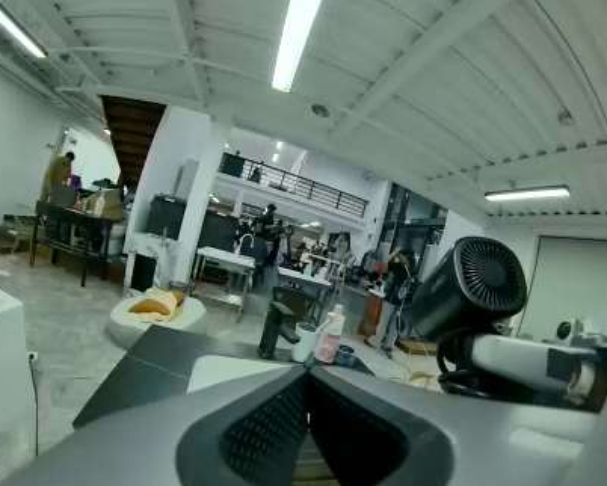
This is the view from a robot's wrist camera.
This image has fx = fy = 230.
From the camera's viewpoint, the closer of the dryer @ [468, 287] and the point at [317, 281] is the dryer @ [468, 287].
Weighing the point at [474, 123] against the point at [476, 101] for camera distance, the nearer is the point at [476, 101].
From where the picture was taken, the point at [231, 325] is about 2.55 m away.
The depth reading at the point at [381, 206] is 5.50 m.
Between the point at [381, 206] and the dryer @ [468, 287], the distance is 5.73 m.
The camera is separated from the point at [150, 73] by 2.30 m.
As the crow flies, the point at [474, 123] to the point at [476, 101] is 0.34 m.
